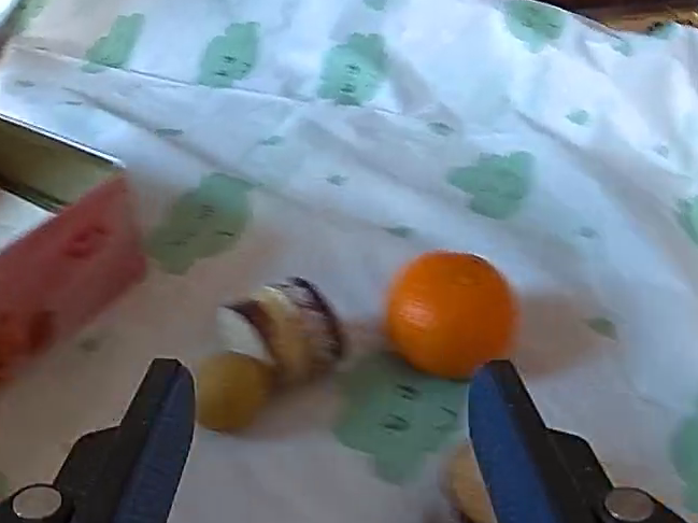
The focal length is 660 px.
What's the orange @ [447, 306]'s width? Answer: 1.8 inches
depth from camera for the orange @ [447, 306] Answer: 8.4 inches
Estimate how far the brownish-yellow fruit @ [232, 387] lies from the orange @ [447, 306] in the physical scene. Answer: 2.9 inches
Say the depth of the brownish-yellow fruit @ [232, 387]. Answer: 7.7 inches
